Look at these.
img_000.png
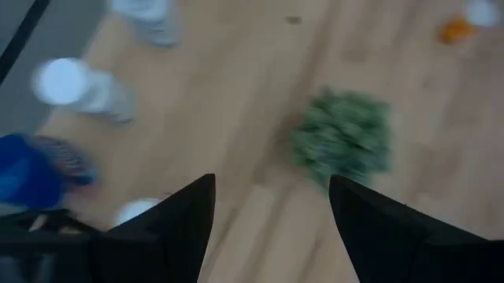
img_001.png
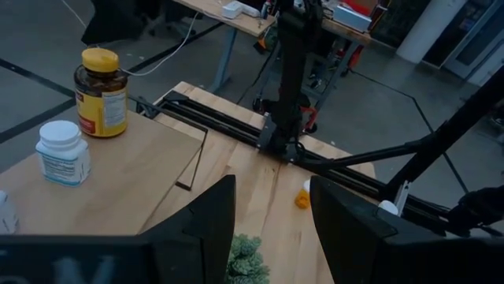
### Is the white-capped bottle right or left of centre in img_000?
Left.

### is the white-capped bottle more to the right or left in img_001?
Left.

